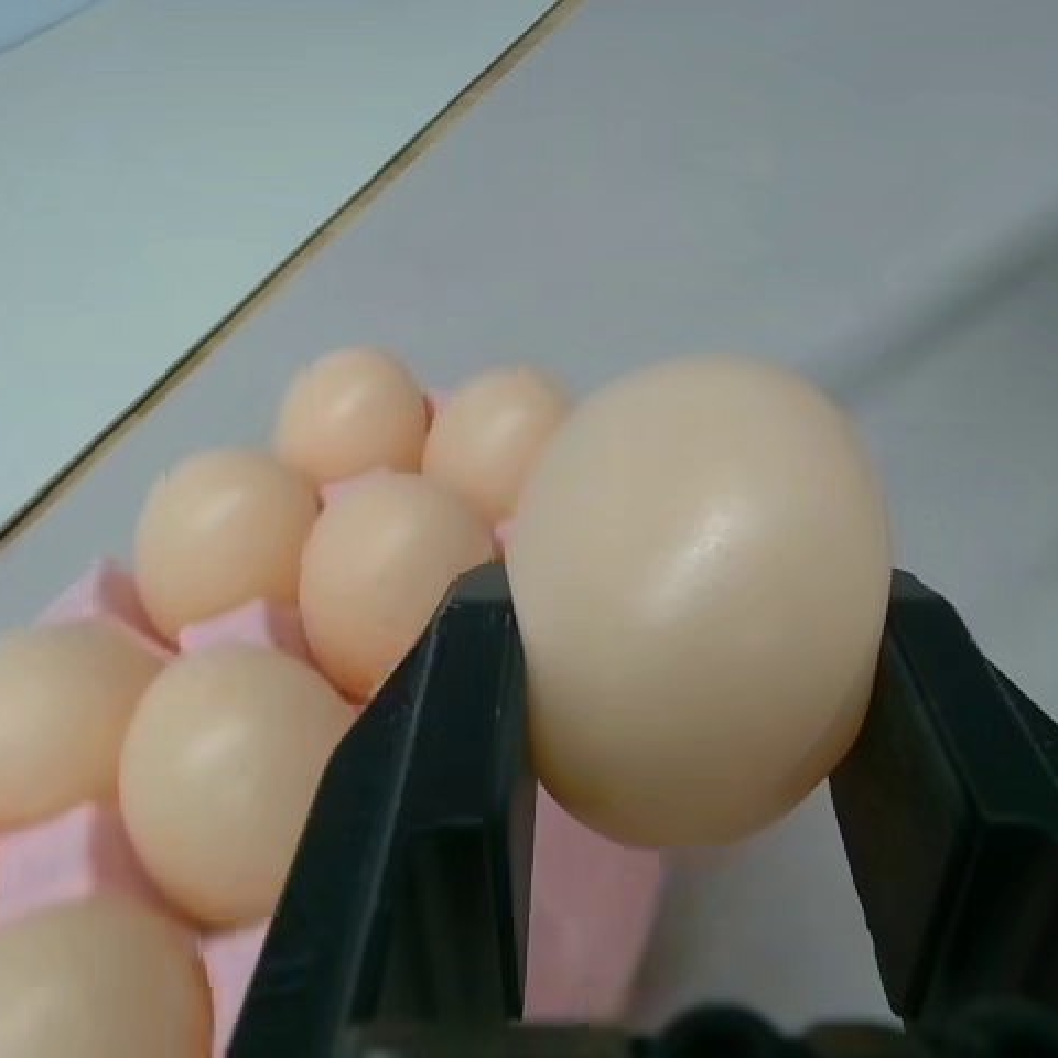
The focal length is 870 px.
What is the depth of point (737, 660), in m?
0.069
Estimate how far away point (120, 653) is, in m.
0.149
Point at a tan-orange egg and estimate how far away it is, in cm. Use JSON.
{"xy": [699, 567], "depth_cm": 7.0}
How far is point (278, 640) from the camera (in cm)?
15.2
